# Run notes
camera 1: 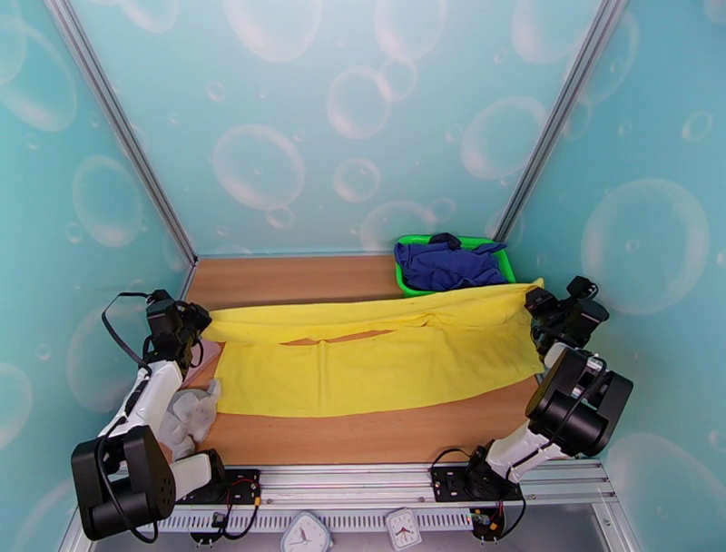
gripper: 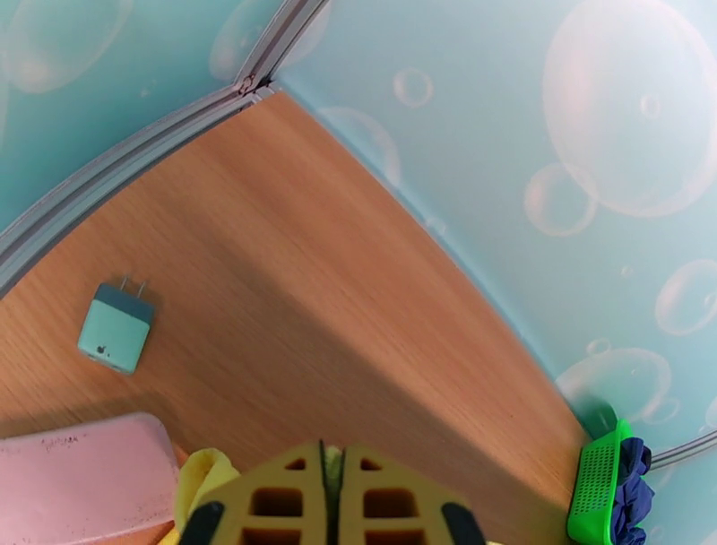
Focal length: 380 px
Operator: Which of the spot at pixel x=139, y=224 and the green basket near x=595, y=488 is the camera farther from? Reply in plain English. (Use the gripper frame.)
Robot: Probably the green basket near x=595, y=488.
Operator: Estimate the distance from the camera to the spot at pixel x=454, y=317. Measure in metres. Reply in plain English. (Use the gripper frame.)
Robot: It's roughly 0.42 metres from the lens.
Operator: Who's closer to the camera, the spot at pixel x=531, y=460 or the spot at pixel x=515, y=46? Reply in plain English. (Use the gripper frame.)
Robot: The spot at pixel x=515, y=46.
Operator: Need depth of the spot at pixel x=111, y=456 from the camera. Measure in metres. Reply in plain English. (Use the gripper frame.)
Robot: About 0.16 metres.
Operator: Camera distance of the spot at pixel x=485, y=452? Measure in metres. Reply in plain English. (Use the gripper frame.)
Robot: The depth is 0.36 metres.
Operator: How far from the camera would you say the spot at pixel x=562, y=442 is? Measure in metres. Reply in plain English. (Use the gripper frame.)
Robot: Estimated at 0.47 metres.
